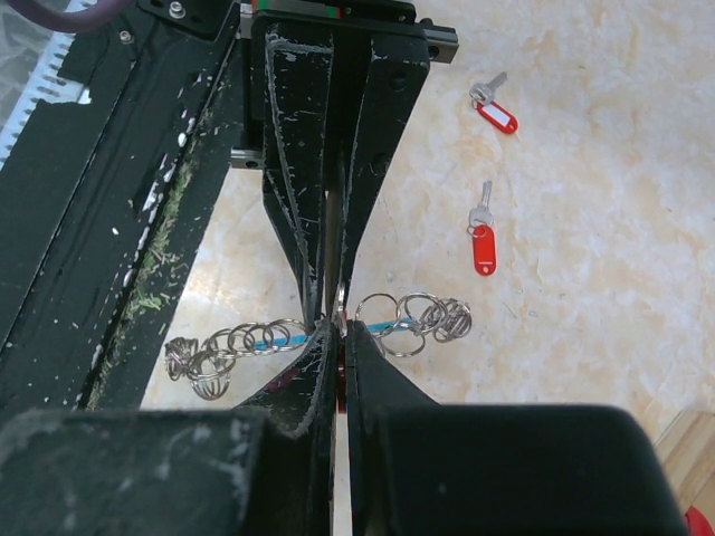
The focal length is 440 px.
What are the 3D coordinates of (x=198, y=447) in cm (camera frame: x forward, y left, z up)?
(3.2, 1.2, -1.3)

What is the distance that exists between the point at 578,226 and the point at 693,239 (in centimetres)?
14.8

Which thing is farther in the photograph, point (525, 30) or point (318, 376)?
point (525, 30)

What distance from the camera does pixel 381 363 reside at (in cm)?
10.3

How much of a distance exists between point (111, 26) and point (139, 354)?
278 mm

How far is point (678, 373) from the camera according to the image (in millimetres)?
444

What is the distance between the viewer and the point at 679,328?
1.490 feet

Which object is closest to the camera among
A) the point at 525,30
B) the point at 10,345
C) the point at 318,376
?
the point at 318,376

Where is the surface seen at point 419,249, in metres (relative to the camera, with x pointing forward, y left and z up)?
(0.404, -0.057, 0.020)

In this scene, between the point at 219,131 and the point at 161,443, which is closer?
the point at 161,443

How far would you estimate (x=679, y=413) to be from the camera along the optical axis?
436 millimetres

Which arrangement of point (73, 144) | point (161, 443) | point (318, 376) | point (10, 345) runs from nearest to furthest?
1. point (161, 443)
2. point (318, 376)
3. point (10, 345)
4. point (73, 144)

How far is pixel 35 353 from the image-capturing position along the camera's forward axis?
31.8 centimetres

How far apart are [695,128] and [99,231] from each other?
637 mm

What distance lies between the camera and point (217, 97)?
0.399 metres

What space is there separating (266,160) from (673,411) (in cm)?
47.1

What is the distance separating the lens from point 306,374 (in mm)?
97

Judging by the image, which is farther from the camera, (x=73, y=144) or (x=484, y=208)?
(x=484, y=208)

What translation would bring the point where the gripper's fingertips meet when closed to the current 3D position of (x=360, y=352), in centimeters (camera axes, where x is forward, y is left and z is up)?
(-3.8, -0.4, 0.0)

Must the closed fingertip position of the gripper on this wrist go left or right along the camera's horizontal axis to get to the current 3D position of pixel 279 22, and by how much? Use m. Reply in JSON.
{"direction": "left", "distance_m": 0.021}

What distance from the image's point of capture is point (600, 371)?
42.5cm

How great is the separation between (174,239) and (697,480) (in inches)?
19.31

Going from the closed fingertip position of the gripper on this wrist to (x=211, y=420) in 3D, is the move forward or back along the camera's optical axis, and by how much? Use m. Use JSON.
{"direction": "back", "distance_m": 0.115}

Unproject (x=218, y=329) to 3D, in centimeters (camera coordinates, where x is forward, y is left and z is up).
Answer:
(35.3, 11.2, -4.7)

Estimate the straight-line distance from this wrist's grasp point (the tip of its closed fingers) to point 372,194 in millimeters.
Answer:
60

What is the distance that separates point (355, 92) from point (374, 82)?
0.020 m

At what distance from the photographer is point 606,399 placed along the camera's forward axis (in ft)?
1.381
